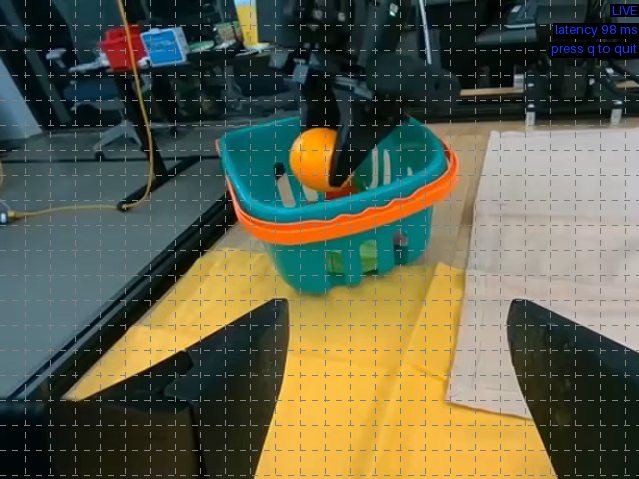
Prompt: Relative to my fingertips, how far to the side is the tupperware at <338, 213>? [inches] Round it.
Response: For the tupperware at <338, 213>: 1 inch left.

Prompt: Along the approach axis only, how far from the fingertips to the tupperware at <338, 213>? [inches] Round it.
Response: Close to 7 inches.

